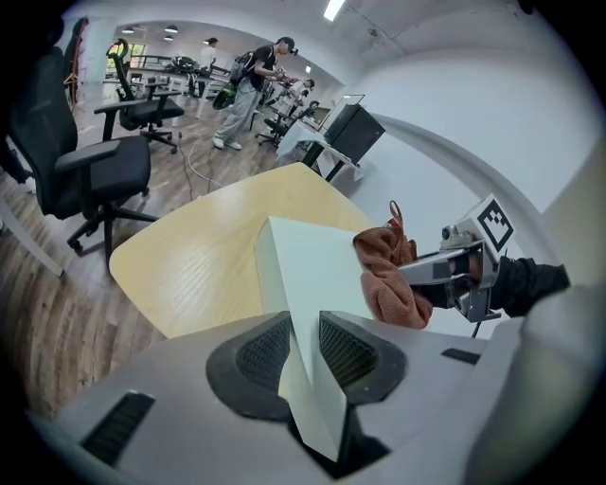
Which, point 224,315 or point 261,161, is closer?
point 224,315

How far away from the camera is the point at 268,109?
354.1 cm

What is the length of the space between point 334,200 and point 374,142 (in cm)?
129.7

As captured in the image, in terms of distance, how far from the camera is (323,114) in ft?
13.19

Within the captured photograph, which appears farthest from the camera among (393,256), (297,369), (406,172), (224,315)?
(406,172)

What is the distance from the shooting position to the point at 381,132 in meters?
1.12

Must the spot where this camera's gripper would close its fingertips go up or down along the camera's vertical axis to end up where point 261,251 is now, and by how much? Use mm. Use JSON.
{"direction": "up", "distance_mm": 41}

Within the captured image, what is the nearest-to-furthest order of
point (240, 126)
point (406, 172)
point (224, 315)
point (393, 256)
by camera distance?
point (224, 315) → point (393, 256) → point (406, 172) → point (240, 126)

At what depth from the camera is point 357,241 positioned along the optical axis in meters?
0.20

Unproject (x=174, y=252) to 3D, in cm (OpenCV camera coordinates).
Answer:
(-14.1, 1.3, 12.6)

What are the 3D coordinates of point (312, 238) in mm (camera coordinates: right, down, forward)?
(10, -3, 159)

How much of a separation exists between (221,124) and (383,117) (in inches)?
108.03

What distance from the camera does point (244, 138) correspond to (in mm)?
2131

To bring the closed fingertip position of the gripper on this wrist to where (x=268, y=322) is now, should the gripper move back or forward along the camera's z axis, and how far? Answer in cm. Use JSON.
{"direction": "back", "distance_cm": 2.5}

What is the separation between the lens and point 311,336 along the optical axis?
106mm

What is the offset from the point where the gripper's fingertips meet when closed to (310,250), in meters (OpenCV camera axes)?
(-0.001, -0.043, 0.039)

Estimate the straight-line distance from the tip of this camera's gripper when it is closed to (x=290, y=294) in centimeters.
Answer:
2.2

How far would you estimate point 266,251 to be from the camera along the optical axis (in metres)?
0.14

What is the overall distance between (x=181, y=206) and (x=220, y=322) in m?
1.19

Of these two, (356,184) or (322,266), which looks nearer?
(322,266)

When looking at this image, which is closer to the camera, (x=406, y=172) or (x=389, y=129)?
(x=406, y=172)

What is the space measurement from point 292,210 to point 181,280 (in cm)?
22.7

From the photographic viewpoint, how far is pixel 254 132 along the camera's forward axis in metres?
2.54

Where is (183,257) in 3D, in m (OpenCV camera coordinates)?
(-0.132, 0.018, 0.129)

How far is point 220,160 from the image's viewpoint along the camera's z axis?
4.679 feet

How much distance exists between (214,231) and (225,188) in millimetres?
100

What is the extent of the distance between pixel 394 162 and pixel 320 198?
146.8cm
